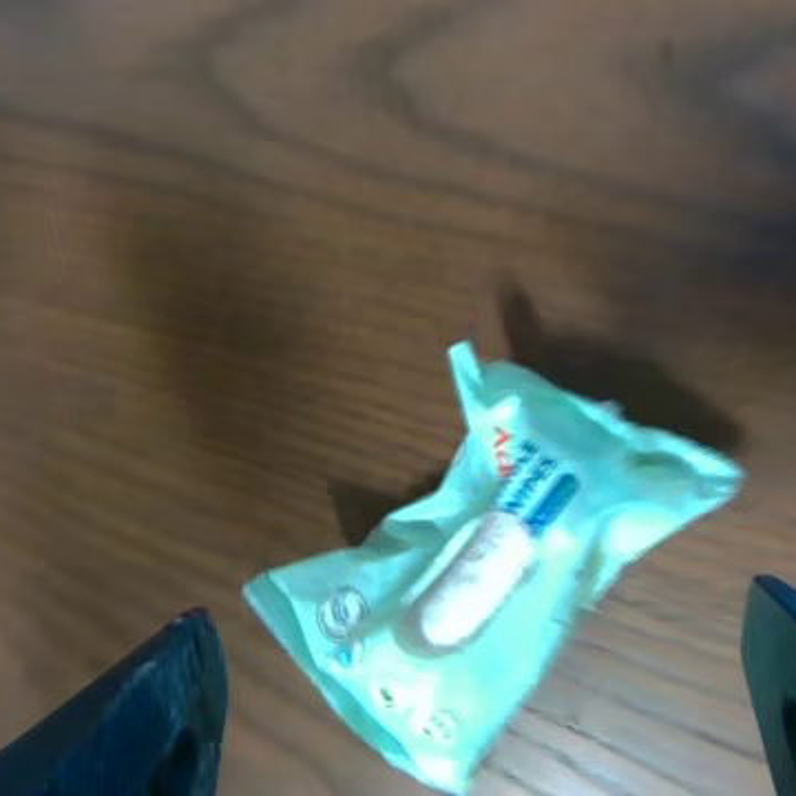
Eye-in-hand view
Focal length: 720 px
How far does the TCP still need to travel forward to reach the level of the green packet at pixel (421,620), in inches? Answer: 2.8
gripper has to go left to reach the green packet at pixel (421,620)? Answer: Yes.
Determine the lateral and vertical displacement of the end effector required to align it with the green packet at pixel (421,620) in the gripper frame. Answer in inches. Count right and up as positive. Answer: [-0.4, -2.2]
